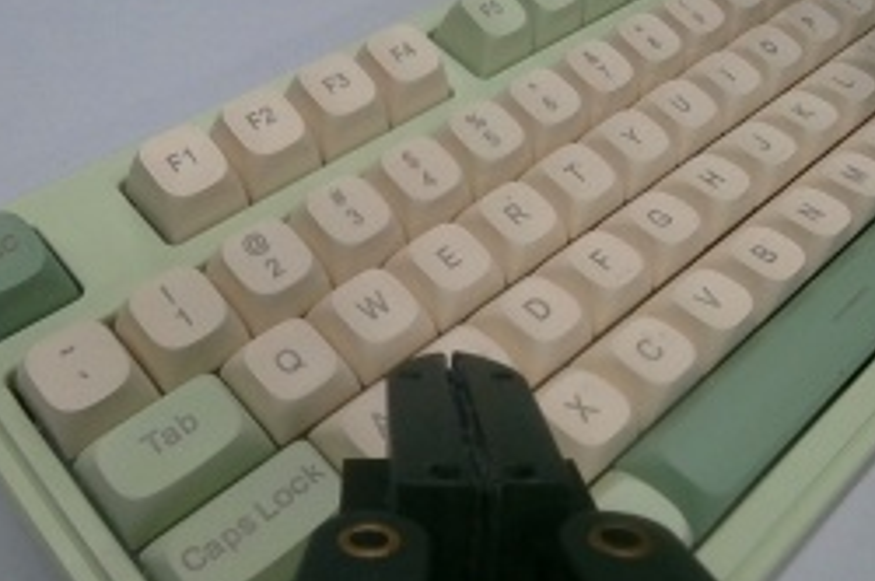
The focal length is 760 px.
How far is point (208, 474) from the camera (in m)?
0.119
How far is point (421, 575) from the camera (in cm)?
6.6
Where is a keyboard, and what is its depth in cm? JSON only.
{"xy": [628, 180], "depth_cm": 16.4}
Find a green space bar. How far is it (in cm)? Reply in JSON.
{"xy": [698, 456], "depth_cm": 12.8}
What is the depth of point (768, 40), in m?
0.191
